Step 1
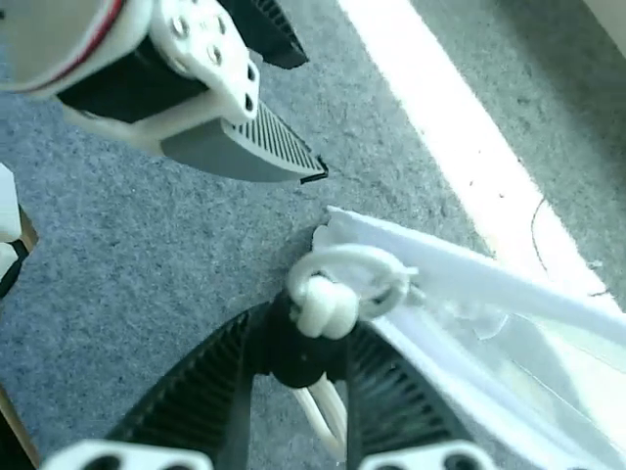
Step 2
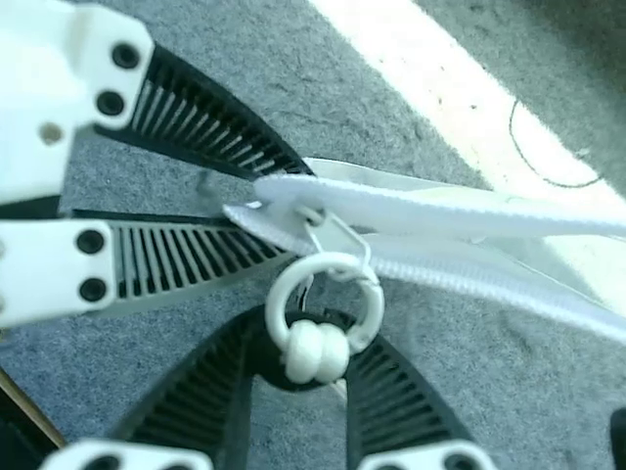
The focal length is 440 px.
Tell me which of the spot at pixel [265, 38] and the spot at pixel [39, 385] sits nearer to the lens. the spot at pixel [39, 385]
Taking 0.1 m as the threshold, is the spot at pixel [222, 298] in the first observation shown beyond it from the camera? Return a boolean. true
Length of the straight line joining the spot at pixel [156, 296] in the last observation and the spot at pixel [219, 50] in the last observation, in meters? 0.250 m
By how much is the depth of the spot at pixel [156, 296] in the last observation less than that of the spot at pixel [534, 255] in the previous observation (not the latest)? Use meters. 0.230 m
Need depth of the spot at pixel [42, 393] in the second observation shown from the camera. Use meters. 0.243 m
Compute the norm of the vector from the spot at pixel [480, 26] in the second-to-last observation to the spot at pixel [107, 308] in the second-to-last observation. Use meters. 0.361 m
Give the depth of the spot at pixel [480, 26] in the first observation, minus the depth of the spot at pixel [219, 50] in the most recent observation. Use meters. 0.067 m
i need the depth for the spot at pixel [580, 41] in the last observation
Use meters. 0.373 m
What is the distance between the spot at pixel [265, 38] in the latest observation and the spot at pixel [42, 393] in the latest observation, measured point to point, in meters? 0.266 m
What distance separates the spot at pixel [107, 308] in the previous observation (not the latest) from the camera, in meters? 0.256 m
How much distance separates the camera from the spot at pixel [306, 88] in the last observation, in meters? 0.315 m
